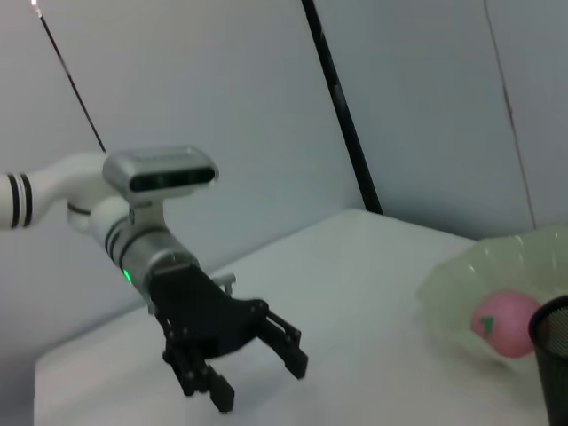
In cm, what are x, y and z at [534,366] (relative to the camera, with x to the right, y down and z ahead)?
(19.5, 12.1, 43.3)

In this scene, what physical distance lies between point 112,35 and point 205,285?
52.9 cm

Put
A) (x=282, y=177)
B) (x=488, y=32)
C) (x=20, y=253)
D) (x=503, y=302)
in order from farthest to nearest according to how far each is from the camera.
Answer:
(x=282, y=177)
(x=20, y=253)
(x=488, y=32)
(x=503, y=302)

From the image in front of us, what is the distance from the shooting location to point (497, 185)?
27.24 inches

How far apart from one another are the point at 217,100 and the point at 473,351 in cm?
59.3

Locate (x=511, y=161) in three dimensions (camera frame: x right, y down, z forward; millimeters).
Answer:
(266, -63, 650)

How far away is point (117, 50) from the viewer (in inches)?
32.50

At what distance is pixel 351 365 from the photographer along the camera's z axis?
0.563m

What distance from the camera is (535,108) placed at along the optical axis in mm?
581

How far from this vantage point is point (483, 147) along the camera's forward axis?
0.686 metres

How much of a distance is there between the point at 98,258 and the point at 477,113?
61.1cm

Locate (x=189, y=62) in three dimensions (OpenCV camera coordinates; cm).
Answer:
(-16.2, -24.5, 87.2)

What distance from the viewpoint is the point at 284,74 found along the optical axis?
0.940 m

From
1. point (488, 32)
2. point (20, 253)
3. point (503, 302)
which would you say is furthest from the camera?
point (20, 253)

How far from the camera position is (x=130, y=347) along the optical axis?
77.1 cm

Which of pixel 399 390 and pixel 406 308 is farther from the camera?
pixel 406 308

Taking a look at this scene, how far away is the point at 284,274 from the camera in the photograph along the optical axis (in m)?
0.837

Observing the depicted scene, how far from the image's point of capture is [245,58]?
90.6 centimetres

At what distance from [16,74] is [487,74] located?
64.0cm

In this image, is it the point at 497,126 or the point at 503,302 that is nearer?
the point at 503,302

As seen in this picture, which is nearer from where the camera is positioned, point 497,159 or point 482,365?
point 482,365

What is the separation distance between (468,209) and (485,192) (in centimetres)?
5.8

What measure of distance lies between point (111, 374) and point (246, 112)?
469 millimetres
